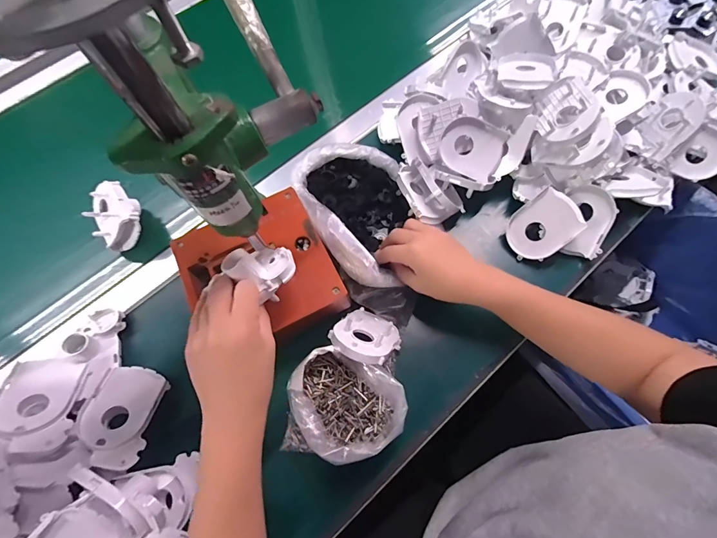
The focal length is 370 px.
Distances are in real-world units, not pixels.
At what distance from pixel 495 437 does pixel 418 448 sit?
25.4 centimetres

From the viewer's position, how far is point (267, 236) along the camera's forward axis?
0.413 meters

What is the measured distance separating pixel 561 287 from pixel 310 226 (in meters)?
0.314

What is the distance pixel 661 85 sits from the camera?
0.503m

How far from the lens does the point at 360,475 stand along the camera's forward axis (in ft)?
1.276

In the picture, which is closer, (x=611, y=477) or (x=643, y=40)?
(x=611, y=477)

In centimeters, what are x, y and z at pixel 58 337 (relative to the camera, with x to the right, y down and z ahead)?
(-33.9, 7.8, 43.5)

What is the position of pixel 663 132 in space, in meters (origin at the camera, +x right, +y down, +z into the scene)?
(0.387, -0.173, 0.447)

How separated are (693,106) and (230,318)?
573 mm

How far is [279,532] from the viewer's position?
1.200 ft

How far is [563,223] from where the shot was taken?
16.58 inches

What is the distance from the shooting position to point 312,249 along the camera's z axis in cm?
39.8

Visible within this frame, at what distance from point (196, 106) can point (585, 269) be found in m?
0.446

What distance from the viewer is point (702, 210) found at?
0.618 meters

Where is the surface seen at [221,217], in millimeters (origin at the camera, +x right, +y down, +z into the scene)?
(-99, -38, 275)

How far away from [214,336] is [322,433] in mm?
141

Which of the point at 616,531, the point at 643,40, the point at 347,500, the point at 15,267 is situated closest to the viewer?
the point at 616,531

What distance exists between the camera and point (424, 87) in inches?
18.55

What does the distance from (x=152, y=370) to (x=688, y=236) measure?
2.950 feet

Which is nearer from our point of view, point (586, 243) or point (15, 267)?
point (586, 243)

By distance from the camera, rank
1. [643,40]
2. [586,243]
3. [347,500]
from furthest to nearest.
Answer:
[643,40]
[586,243]
[347,500]

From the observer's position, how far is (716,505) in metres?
0.202
